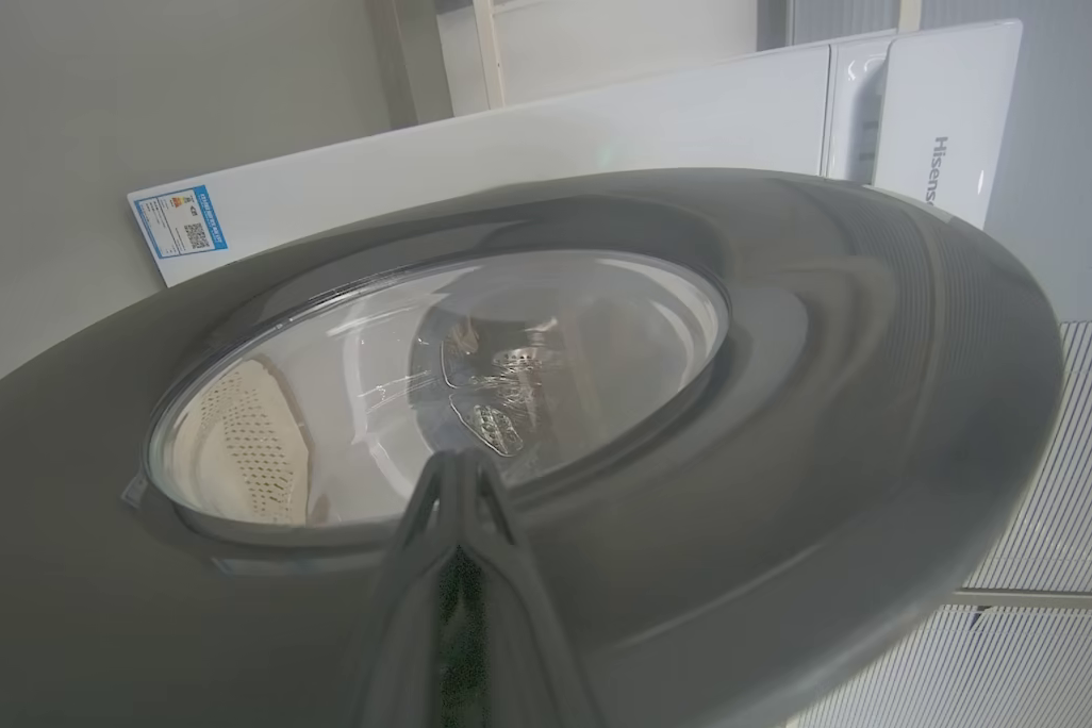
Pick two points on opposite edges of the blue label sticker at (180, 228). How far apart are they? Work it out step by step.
True size ~ 6.9 cm
Edge pixels: (172, 191), (186, 255)
Apparent size = sqrt((186 - 172)**2 + (255 - 191)**2) = 66 px
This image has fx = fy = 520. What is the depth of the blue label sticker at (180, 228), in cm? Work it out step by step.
Distance = focal length * true size / apparent size = 520 * 6.9 / 66 = 54.4 cm
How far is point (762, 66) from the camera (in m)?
0.33
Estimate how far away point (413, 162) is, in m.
0.45
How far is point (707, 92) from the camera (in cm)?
35.2
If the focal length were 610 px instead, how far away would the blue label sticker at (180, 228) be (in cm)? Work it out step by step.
Distance = focal length * true size / apparent size = 610 * 6.9 / 66 = 63.8 cm
